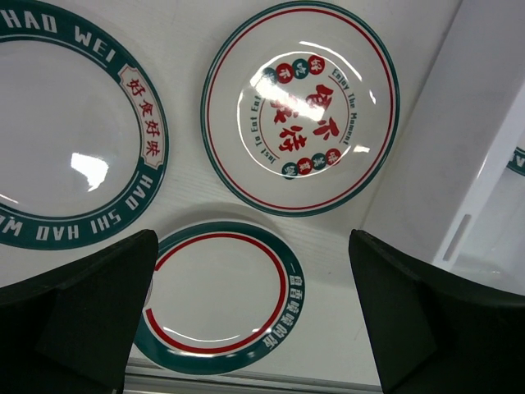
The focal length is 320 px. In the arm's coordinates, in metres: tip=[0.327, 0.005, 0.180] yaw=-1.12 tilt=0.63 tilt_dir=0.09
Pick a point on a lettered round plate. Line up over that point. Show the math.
Lettered round plate: pixel (84, 135)
Spot straight below the gripper: (216, 169)
Gap right in the picture ≈ -0.110 m
Gap up in the picture ≈ 0.034 m
Picture right, in the arm's axes = (cos(yaw), sin(yaw)) = (cos(-1.12), sin(-1.12)) = (0.436, -0.900)
Picture up, in the arm's axes = (-sin(yaw), cos(yaw)) = (0.900, 0.436)
Move = gap right * picture right + gap up * picture up = -0.110 * (0.436, -0.900) + 0.034 * (0.900, 0.436) = (-0.017, 0.114) m
New position = tip + move = (0.327, 0.005) + (-0.017, 0.114) = (0.310, 0.119) m
Length of the move = sqrt((-0.017)^2 + 0.114^2) = 0.115 m
Lined up to begin with (within 0.02 m)? 0.115 >= 0.02, so no
